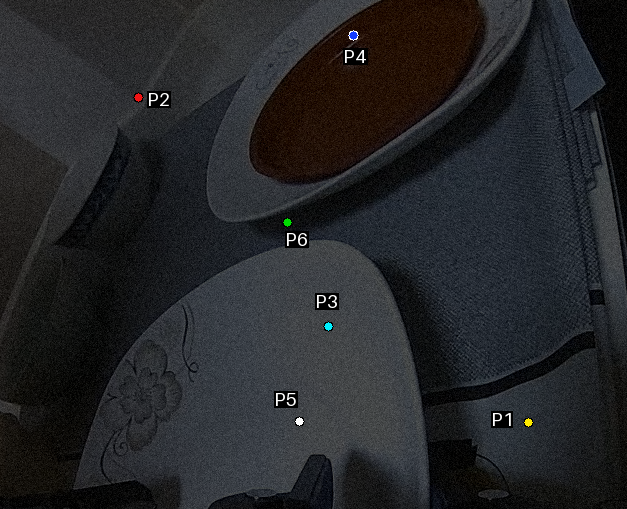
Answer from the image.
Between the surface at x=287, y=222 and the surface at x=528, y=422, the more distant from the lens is the surface at x=287, y=222.
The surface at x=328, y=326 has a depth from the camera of 18.3 centimeters.
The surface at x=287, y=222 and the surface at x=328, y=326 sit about 12.6 centimeters from each other.
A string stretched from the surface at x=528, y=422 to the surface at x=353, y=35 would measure 28.0 centimeters.
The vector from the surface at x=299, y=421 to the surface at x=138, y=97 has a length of 43.2 centimeters.
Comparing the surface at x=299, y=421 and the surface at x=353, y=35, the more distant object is the surface at x=353, y=35.
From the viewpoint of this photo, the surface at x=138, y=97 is 51.7 centimeters away.
